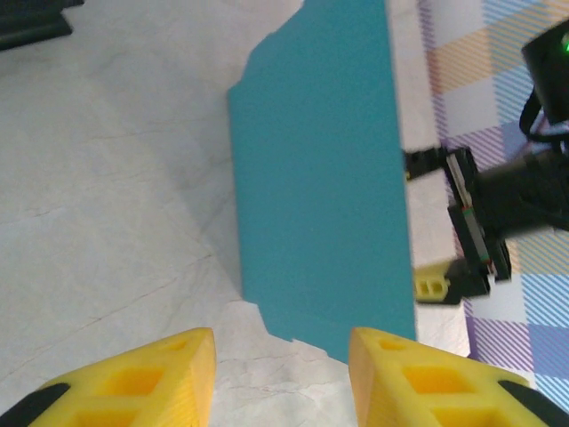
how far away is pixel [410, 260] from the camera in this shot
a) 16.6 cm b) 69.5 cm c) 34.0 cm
a

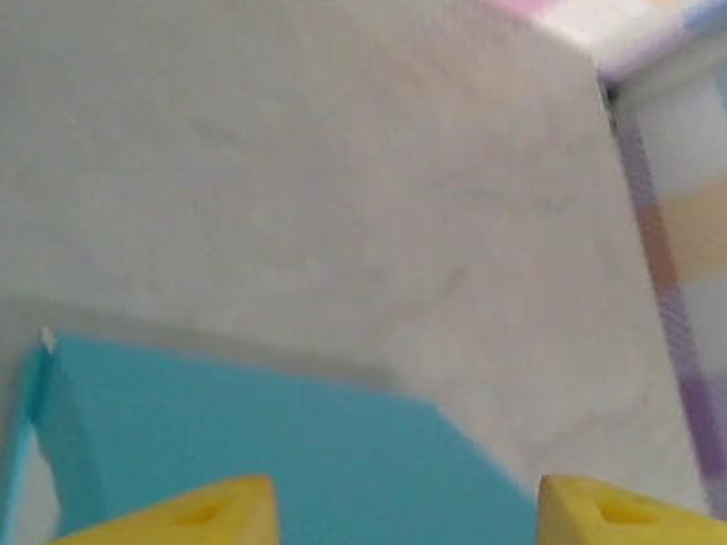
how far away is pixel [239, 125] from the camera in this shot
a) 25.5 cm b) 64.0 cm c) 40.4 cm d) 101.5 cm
c

